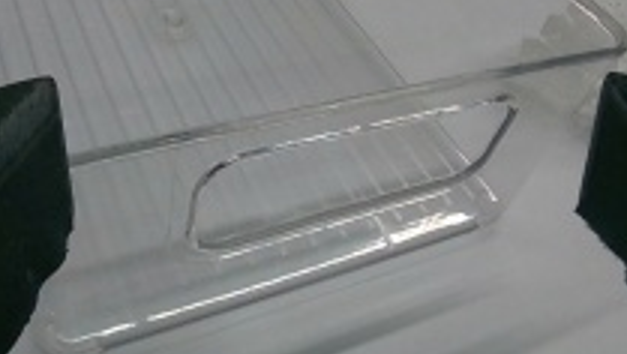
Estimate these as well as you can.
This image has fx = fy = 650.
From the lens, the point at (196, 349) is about 0.174 metres away.
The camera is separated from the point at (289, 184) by 0.215 metres.
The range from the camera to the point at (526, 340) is 0.199 metres.
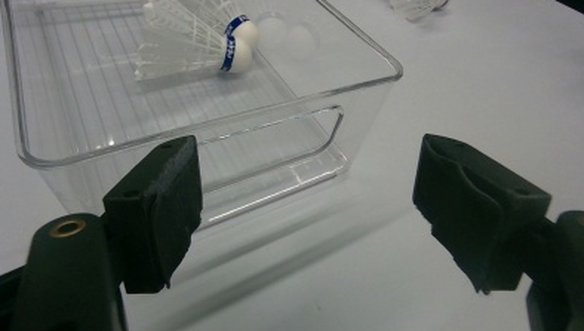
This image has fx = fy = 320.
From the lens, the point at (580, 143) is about 0.283 metres away.
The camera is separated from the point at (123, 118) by 0.206 metres.
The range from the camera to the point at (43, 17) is 0.261 metres.
